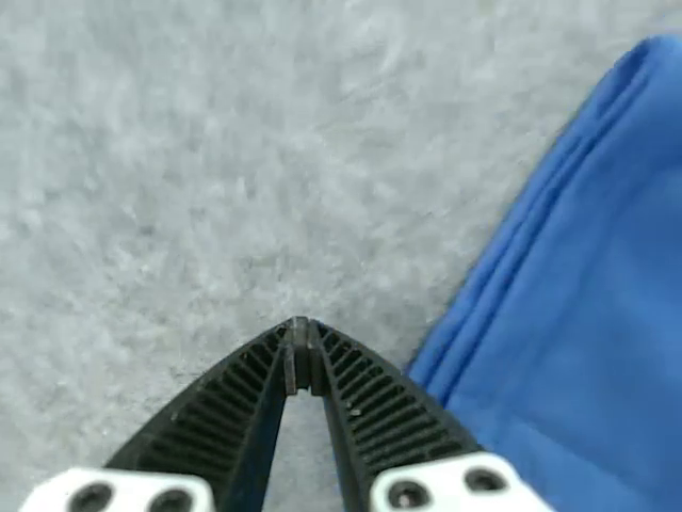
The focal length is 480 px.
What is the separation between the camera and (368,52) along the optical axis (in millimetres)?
130

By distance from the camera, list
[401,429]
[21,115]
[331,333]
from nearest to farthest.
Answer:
[401,429] < [331,333] < [21,115]

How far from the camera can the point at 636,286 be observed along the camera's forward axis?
0.134m

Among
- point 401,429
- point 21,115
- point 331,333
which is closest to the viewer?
point 401,429

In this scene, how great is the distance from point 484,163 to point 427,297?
40mm

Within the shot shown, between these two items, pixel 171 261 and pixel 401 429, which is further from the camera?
pixel 171 261

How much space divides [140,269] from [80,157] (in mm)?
35

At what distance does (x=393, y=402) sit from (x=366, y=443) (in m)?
0.011

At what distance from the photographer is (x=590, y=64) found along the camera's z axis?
12.9 centimetres

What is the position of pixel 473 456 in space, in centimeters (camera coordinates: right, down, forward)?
(2.3, 3.3, 7.8)

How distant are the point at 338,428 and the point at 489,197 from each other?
0.076 metres

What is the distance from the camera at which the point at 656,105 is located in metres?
0.121

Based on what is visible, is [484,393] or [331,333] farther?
[484,393]

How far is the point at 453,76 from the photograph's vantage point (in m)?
0.130

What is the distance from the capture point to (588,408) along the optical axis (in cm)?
13.9

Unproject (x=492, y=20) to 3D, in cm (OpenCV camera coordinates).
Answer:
(4.3, -6.1, 12.8)

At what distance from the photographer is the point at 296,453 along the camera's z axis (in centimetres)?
14.5

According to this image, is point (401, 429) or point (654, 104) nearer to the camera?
point (401, 429)

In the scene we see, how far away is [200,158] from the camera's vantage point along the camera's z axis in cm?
13.5

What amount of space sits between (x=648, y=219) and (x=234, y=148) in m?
0.114

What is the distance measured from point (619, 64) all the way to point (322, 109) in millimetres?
78

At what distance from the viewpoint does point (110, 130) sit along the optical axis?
13.5 centimetres

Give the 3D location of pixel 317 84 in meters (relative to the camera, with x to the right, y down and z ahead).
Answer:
(-0.004, -0.045, 0.132)
